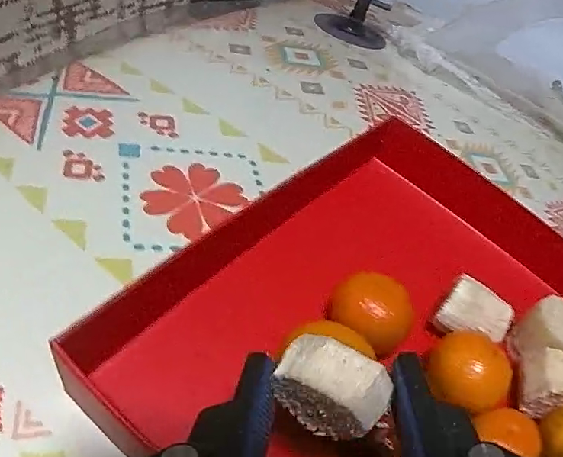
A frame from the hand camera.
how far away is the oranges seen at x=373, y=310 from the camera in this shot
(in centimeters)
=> 17.3 centimeters
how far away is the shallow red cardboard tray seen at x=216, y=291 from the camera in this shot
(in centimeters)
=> 19.1 centimeters
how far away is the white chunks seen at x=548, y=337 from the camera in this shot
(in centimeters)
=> 18.6 centimeters
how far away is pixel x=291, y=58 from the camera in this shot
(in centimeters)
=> 37.8 centimeters
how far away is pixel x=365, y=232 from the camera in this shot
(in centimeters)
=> 24.3 centimeters
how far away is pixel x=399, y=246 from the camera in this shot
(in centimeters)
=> 24.4 centimeters
